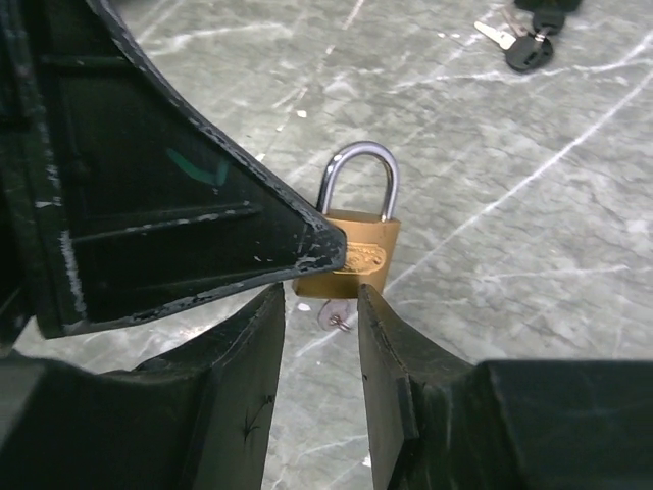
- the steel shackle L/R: right
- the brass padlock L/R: right
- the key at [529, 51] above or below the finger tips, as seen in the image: above
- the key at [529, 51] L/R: right
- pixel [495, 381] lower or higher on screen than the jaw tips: lower
